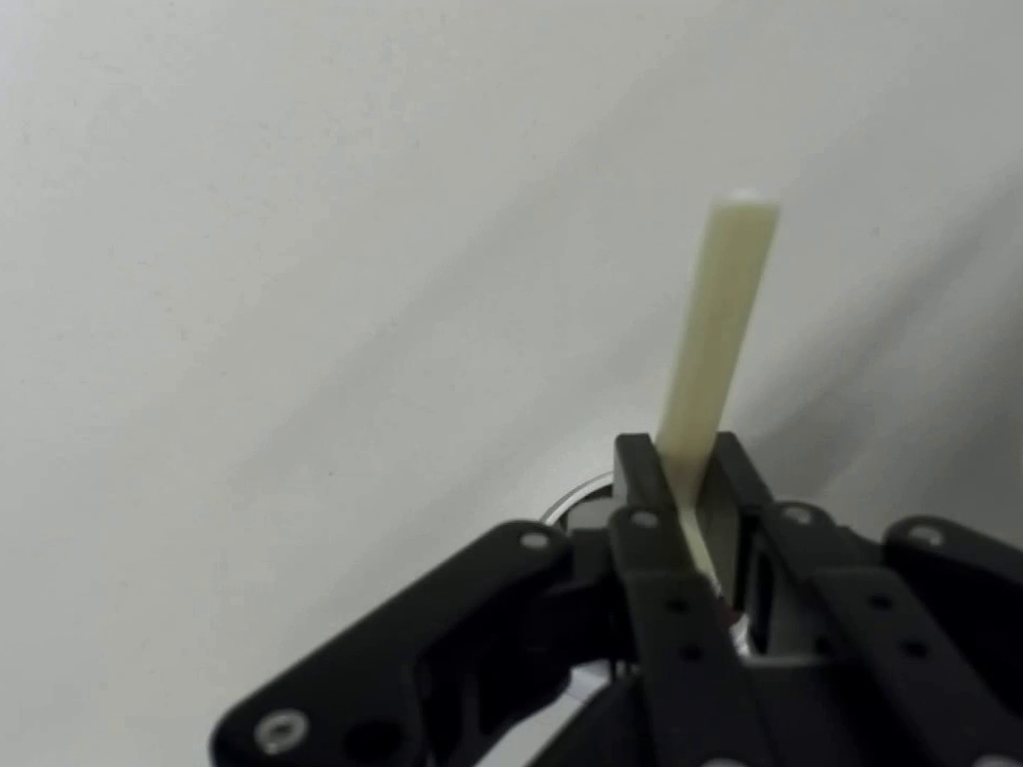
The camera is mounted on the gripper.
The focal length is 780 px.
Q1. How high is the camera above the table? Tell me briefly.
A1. The lens's height over the table is 23.5 centimeters.

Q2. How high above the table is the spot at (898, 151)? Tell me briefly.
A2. The spot at (898, 151) is 0.0 centimeters above the table.

